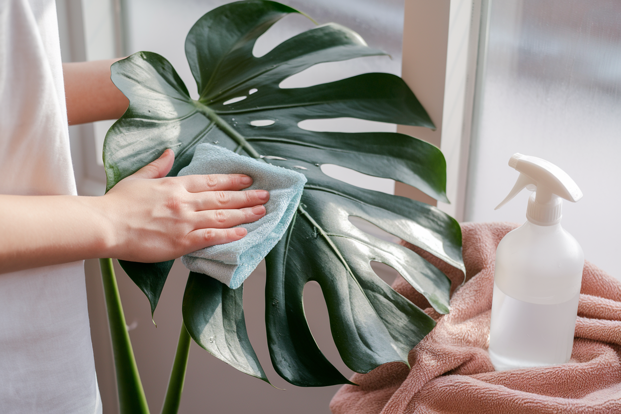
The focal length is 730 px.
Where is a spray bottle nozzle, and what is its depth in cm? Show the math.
Pixel: (543, 188)
Endpoints: (513, 155), (560, 219)
Apparent span = sqrt((560 - 513)^2 + (219 - 155)^2) = 79 px
Real span ≈ 7.9 cm
Distance from the camera = focal length * real span / apparent span = 730 * 7.9 / 79 = 73.0 cm
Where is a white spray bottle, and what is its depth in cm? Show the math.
Pixel: (536, 274)
Endpoints: (528, 365), (545, 160)
Apparent span = sqrt((545 - 528)^2 + (365 - 160)^2) = 206 px
Real span ≈ 21.0 cm
Distance from the camera = focal length * real span / apparent span = 730 * 21.0 / 206 = 74.4 cm
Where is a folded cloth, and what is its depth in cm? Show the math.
Pixel: (258, 231)
Endpoints: (230, 286), (257, 160)
Apparent span = sqrt((257 - 230)^2 + (286 - 160)^2) = 129 px
Real span ≈ 13.9 cm
Distance from the camera = focal length * real span / apparent span = 730 * 13.9 / 129 = 78.7 cm
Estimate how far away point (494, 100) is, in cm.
103.7
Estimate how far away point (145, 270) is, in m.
0.781
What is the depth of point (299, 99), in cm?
94.0
